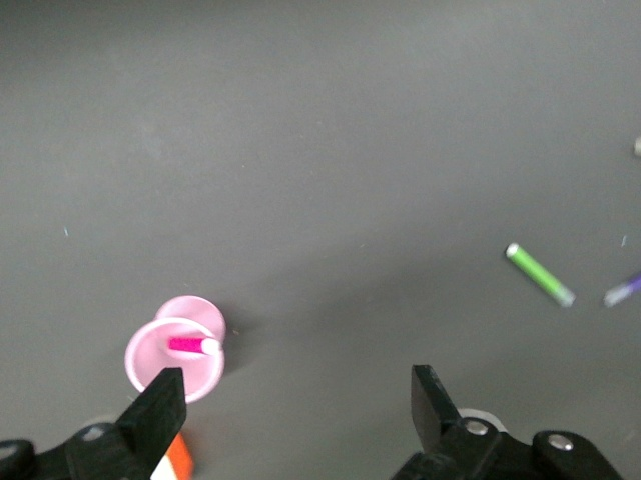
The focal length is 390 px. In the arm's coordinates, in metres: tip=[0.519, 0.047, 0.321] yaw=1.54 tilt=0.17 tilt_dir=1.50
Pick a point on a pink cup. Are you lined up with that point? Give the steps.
Pink cup: pixel (171, 359)
Where the gripper would land: (272, 270)
Error right in the picture: about -0.117 m
Error up in the picture: about -0.092 m
Picture right, in the arm's axes = (cos(yaw), sin(yaw)) = (cos(1.54), sin(1.54)) = (0.031, 1.000)
Picture up, in the arm's axes = (-sin(yaw), cos(yaw)) = (-1.000, 0.031)
Move = error right * picture right + error up * picture up = -0.117 * (0.031, 1.000) + (-0.092) * (-1.000, 0.031) = (0.088, -0.120) m
Goal = tip + move = (0.519, 0.047) + (0.088, -0.120) = (0.607, -0.073) m
Length of the move = sqrt(0.088^2 + (-0.120)^2) = 0.149 m
Lined up (within 0.02 m)? 0.149 >= 0.02, so no
